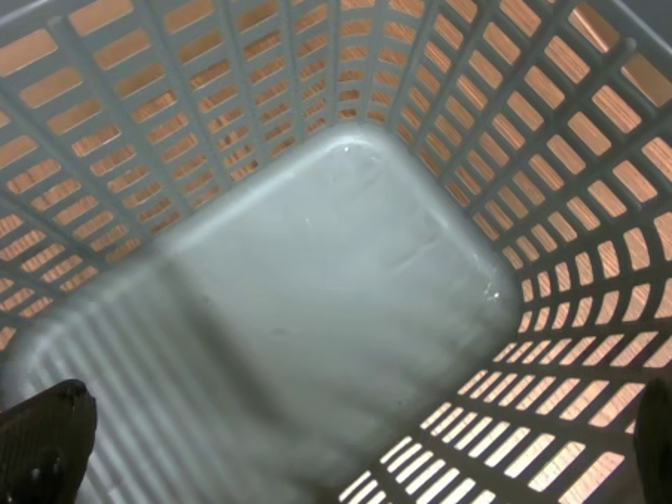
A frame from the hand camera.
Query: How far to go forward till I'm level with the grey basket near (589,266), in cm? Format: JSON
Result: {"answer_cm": 19.2}
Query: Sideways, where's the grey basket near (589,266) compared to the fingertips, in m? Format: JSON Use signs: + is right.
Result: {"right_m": 0.148}
